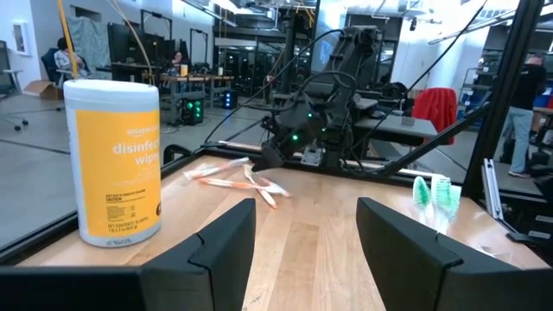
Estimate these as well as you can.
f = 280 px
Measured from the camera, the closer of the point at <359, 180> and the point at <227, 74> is the point at <359, 180>.
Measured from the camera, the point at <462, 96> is 5.0 m away.
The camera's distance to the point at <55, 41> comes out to 5.0 m.
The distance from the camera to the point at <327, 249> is 0.4 m.
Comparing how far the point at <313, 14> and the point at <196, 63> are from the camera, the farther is the point at <196, 63>.
